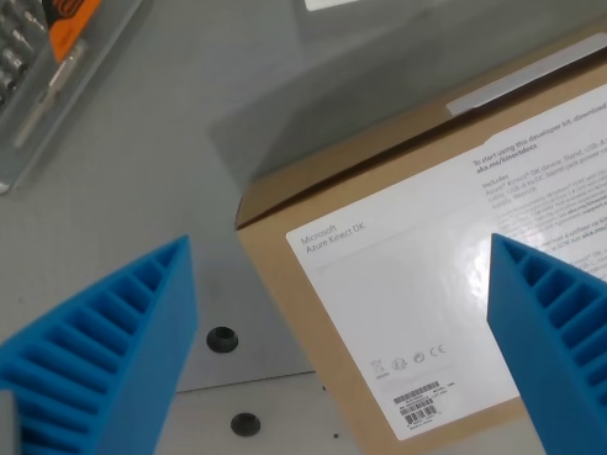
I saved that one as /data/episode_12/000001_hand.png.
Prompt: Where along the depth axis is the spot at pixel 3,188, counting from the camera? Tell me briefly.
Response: It's roughly 14.7 inches from the lens.

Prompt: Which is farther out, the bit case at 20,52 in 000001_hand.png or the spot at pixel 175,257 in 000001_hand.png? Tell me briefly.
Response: My answer is the bit case at 20,52 in 000001_hand.png.

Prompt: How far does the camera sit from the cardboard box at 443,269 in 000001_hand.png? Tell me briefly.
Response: It's roughly 13.4 inches from the lens.

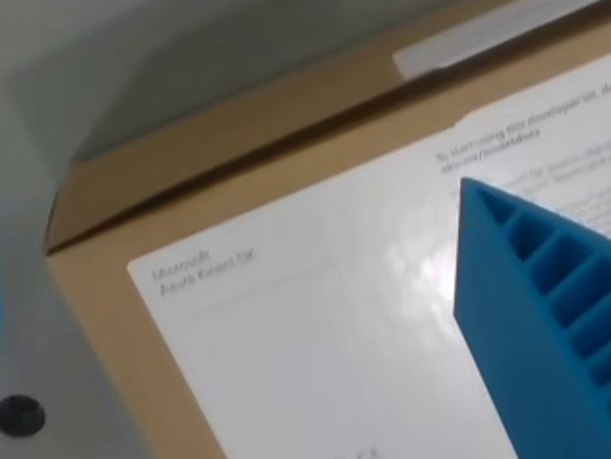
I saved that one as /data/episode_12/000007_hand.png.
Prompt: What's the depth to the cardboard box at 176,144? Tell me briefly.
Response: The cardboard box at 176,144 sits about 13.5 inches away.

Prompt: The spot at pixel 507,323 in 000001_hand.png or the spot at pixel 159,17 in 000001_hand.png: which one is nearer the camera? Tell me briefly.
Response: The spot at pixel 507,323 in 000001_hand.png is closer to the camera.

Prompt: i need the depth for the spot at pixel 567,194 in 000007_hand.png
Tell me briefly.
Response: It's 12.5 inches away.

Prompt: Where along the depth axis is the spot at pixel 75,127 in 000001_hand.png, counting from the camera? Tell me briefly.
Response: Roughly 15.1 inches.

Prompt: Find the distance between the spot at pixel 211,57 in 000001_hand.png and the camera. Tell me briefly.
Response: Its depth is about 14.4 inches.

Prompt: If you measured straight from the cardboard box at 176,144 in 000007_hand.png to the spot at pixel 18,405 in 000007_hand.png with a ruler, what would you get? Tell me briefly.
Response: It's about 4.9 inches.

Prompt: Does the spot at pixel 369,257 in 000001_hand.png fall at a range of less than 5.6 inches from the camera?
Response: no

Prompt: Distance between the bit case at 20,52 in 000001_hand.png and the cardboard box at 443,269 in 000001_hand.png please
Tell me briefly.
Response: It's about 8.5 inches.

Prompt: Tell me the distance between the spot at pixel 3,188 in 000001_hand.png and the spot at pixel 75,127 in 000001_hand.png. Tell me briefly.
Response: 1.8 inches or so.

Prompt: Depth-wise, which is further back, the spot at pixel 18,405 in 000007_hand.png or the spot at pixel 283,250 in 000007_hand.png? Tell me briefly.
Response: The spot at pixel 18,405 in 000007_hand.png is farther.

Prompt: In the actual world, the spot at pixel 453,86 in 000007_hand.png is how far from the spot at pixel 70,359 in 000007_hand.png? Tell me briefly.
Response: Roughly 6.9 inches.

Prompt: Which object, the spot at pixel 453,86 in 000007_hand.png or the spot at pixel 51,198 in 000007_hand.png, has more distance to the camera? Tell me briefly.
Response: That's the spot at pixel 51,198 in 000007_hand.png.

